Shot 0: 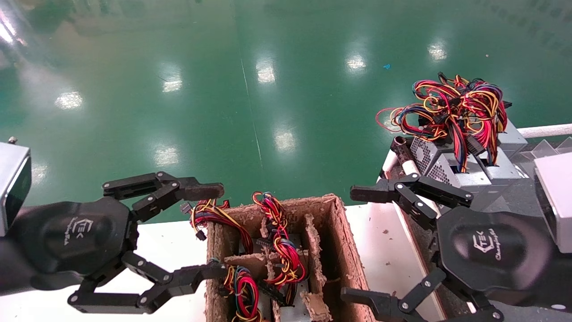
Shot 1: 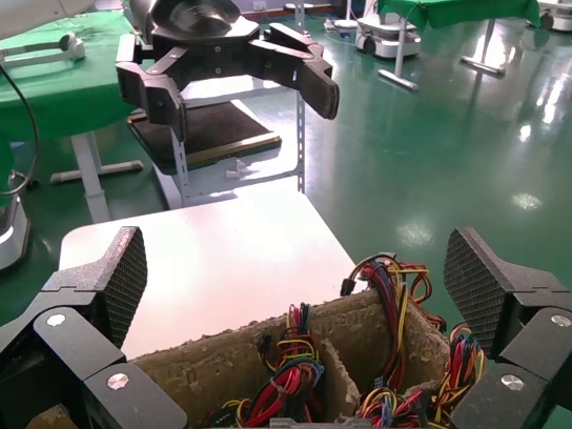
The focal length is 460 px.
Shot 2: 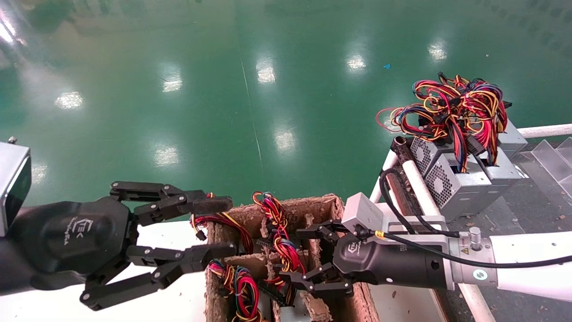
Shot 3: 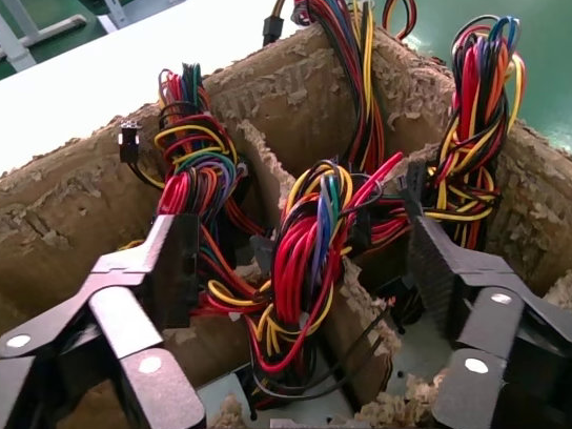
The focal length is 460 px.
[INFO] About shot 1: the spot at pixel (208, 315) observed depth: 80 cm.
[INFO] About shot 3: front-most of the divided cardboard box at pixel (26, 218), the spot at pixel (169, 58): The divided cardboard box at pixel (26, 218).
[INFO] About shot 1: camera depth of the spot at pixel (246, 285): 87 cm.
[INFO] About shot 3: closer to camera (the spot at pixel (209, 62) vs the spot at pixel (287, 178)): The spot at pixel (287, 178).
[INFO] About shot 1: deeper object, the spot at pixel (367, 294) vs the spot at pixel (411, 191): The spot at pixel (411, 191).
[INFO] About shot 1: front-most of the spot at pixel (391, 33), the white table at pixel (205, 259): The white table at pixel (205, 259).
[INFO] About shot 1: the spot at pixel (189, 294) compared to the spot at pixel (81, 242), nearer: The spot at pixel (189, 294).
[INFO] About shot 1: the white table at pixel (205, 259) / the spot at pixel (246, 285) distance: 12 cm.
